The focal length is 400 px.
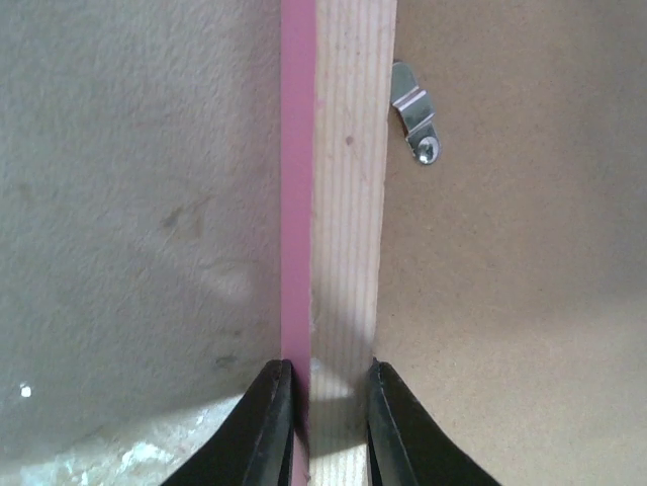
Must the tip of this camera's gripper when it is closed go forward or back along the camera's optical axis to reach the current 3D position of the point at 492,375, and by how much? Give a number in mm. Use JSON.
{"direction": "forward", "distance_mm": 34}

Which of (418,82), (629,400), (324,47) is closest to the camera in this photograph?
(324,47)

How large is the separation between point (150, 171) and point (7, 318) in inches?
1.49

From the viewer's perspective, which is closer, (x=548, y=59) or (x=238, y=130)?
(x=238, y=130)

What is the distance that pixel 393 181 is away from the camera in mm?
93

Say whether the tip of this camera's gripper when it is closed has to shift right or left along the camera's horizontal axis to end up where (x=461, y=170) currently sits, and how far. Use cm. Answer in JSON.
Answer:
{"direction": "right", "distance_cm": 3.4}

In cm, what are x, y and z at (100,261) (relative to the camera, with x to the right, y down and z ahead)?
(-4.4, 0.3, 7.7)

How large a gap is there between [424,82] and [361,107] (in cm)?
2.9

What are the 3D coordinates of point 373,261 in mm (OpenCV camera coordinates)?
(10, 4, 81)

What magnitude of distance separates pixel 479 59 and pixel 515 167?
31mm

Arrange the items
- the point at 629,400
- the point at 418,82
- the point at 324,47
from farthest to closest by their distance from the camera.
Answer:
the point at 629,400
the point at 418,82
the point at 324,47

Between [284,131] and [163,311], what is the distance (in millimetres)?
46

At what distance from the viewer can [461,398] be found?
0.407 ft

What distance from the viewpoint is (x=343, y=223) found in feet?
0.250

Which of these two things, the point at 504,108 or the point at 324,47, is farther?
the point at 504,108

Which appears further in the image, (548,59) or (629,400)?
(629,400)

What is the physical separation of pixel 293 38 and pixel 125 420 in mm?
88

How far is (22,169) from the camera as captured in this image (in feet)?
0.225

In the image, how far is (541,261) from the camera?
0.125 m

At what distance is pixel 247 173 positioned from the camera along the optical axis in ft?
0.277

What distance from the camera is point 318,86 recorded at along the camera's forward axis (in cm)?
7.0

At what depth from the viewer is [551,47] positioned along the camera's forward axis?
0.105 meters

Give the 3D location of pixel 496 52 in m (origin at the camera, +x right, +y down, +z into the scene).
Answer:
(0.043, -0.048, 0.099)

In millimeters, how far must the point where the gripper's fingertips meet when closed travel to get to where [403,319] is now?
26

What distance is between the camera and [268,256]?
0.091 m

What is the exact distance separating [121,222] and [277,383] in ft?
0.144

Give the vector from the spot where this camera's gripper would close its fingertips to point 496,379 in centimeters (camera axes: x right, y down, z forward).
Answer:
(5.6, 1.1, 3.6)
